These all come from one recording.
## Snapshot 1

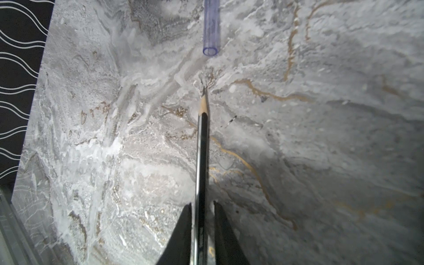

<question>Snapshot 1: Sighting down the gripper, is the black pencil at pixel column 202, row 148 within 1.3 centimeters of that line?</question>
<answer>Nope</answer>
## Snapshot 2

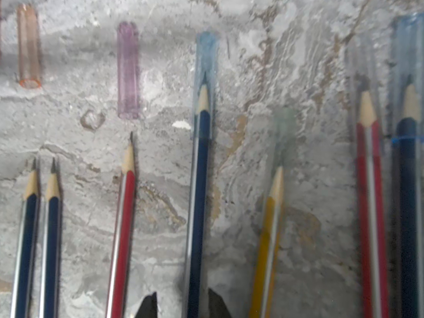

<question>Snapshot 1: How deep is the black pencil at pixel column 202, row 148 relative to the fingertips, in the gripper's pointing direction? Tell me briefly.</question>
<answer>It's 2.3 centimeters.</answer>
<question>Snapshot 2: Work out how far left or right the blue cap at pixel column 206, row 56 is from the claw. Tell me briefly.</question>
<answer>For the blue cap at pixel column 206, row 56: 0.9 centimeters right.</answer>
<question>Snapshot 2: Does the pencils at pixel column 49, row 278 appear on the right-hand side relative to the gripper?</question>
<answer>Nope</answer>
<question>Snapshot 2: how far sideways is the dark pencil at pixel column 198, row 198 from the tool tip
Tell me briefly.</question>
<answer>It comes to 0.5 centimeters right.</answer>
